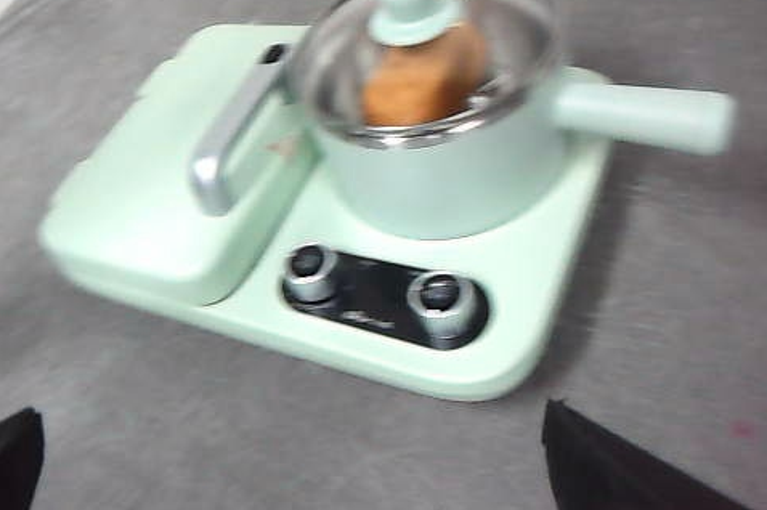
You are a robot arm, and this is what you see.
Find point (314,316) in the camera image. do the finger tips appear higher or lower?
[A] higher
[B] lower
B
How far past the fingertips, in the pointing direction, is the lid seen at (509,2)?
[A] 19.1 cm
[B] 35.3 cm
B
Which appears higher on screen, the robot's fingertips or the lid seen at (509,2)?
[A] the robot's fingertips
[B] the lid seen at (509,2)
B
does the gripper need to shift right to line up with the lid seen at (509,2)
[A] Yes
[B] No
A
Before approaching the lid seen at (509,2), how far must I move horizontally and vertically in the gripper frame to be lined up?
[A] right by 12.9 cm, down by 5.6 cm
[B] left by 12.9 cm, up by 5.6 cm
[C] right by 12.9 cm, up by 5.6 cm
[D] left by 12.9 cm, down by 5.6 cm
C
